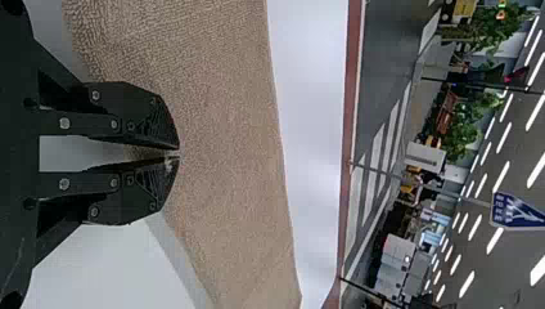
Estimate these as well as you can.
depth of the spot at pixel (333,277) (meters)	0.847
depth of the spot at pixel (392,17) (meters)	3.659
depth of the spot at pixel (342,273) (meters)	5.451
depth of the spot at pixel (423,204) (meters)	10.290
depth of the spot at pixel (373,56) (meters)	3.402
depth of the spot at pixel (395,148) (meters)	6.587
